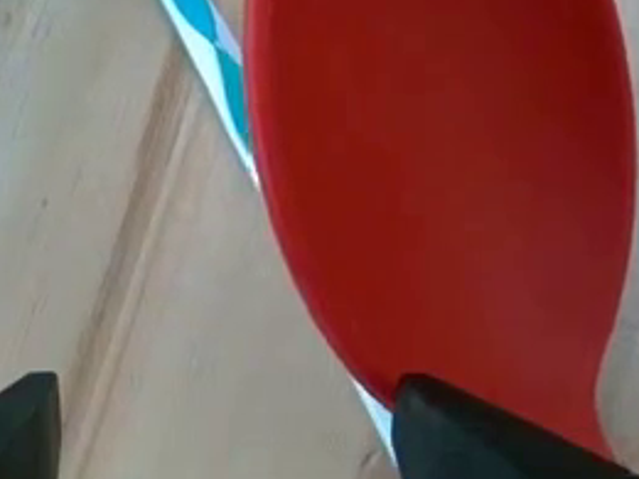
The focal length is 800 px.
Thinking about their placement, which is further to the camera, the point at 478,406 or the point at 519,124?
the point at 519,124

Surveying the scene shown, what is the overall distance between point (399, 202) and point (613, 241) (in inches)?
1.68

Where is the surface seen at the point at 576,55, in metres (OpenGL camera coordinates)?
(0.039, 0.028, -0.134)

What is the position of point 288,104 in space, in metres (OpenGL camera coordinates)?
(-0.004, 0.018, -0.106)

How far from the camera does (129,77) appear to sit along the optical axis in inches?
6.23

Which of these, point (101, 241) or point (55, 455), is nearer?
point (55, 455)

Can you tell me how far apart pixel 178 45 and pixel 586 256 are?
0.275 ft

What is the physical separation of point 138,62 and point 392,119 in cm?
6.5

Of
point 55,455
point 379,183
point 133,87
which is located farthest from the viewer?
point 133,87

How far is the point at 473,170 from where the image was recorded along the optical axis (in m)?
0.12

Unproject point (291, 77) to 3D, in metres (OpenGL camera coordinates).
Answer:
(-0.004, 0.021, -0.105)

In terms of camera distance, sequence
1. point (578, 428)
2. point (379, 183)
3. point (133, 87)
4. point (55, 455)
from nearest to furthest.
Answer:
point (55, 455) < point (379, 183) < point (578, 428) < point (133, 87)

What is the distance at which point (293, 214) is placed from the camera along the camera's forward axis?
4.23 inches

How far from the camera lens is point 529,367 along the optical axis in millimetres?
132

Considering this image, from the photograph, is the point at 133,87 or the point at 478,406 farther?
the point at 133,87

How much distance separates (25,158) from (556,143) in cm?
9.9

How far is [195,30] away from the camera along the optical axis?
150 millimetres

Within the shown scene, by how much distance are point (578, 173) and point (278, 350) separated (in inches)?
2.31

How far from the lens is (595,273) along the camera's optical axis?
139mm

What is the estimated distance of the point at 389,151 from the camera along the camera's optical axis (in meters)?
0.12

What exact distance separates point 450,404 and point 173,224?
0.07 m

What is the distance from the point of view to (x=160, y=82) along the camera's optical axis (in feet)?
0.52

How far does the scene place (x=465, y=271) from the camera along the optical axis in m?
0.12
